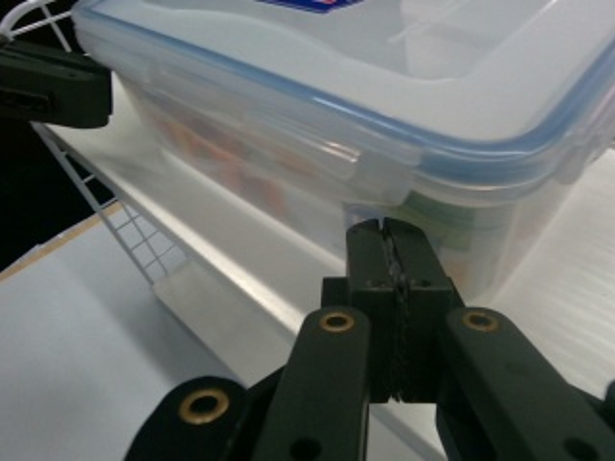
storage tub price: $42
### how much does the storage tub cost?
$42

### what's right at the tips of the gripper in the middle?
the side of a clear plastic container

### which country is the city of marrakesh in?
marrakesh is in morocco.

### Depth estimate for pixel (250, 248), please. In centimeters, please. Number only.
15.9

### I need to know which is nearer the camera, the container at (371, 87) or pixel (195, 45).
container at (371, 87)

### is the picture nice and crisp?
not really, it's a bit soft and grainy.

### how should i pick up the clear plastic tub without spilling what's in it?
keep it level and support the bottom

